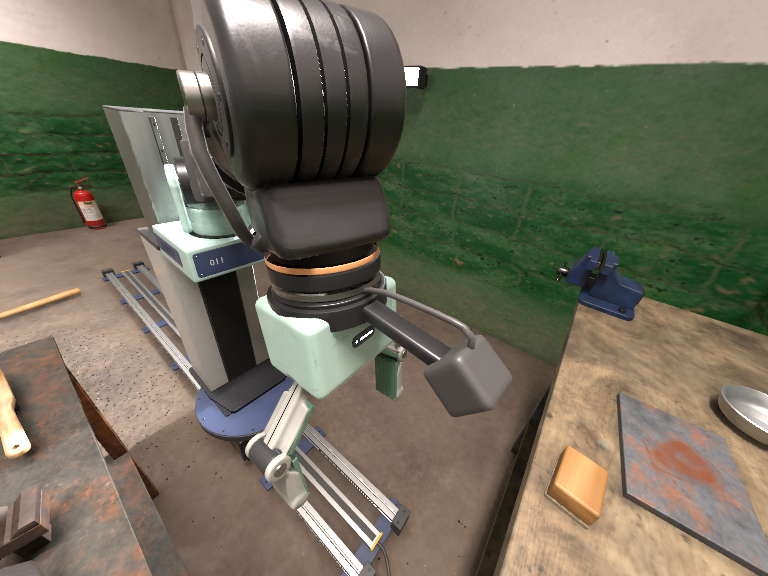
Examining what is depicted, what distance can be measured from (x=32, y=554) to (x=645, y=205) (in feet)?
6.615

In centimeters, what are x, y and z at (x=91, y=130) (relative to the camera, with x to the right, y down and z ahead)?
(-296.9, -159.9, 278.5)

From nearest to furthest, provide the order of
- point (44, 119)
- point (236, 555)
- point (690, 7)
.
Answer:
point (236, 555) → point (690, 7) → point (44, 119)

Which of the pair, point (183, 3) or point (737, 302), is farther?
point (183, 3)

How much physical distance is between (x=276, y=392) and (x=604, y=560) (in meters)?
1.135

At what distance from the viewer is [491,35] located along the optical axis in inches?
53.88

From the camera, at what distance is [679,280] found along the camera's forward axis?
127.7 cm

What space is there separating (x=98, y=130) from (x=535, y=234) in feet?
13.828

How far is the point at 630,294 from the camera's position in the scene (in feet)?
2.402

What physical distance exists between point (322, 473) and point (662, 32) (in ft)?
7.161

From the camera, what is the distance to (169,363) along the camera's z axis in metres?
1.554

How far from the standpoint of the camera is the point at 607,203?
52.48 inches

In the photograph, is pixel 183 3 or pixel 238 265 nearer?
pixel 238 265

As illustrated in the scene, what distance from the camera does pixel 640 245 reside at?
132.0 centimetres

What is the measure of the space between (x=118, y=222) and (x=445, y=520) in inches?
168.40

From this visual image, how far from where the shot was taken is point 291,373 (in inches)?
6.21

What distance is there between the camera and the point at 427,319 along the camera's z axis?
83.08 inches

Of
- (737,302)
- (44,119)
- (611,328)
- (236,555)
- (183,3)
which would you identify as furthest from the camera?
(183,3)

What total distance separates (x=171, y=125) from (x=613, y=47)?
167.2 cm

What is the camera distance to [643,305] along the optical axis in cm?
80.2

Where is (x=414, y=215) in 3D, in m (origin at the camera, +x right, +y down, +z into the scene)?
(0.225, -0.535, 2.023)

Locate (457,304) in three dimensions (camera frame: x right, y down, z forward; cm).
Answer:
(55.7, 12.5, 207.8)
